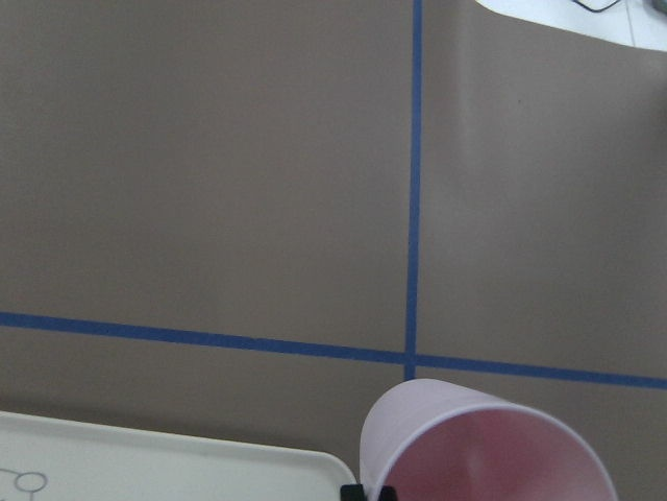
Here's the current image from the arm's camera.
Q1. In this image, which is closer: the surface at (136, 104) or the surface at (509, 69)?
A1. the surface at (136, 104)

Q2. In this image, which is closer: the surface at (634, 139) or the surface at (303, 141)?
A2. the surface at (303, 141)

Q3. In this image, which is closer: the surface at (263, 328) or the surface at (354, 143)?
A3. the surface at (263, 328)

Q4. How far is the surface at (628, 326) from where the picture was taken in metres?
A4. 0.473 m

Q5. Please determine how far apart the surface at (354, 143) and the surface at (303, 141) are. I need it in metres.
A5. 0.050 m

